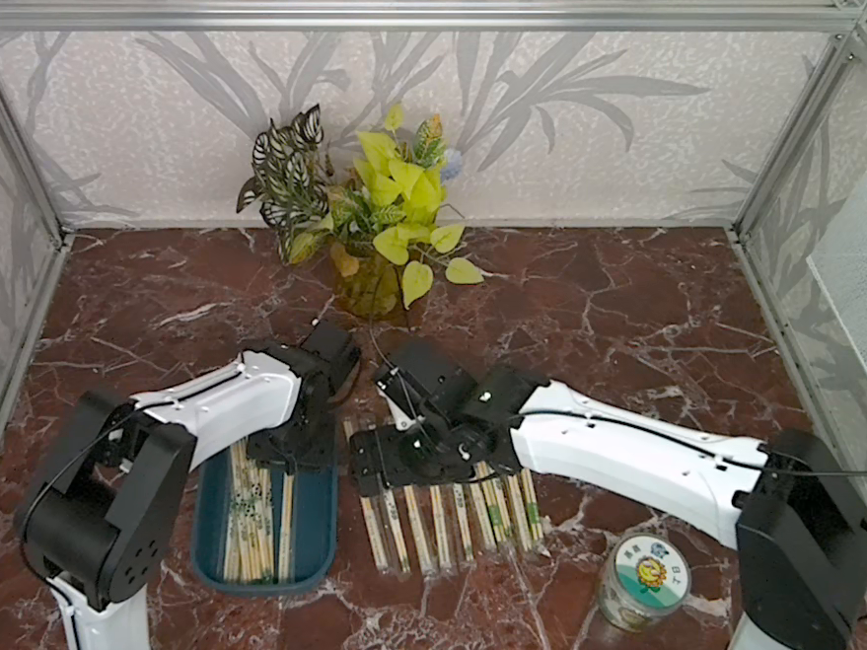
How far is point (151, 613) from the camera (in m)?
0.84
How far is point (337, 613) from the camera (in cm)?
83.9
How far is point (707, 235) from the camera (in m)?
1.23
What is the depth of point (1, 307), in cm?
112.7
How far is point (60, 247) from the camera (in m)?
1.24
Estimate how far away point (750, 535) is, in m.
0.45
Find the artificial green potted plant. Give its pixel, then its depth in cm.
(378, 222), 92.9 cm
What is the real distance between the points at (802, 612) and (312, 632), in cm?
53.1
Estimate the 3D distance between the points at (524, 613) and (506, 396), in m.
0.37
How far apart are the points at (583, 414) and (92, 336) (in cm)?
78.4
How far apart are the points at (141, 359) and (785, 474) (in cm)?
83.6
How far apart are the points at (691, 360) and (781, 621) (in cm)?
62.4
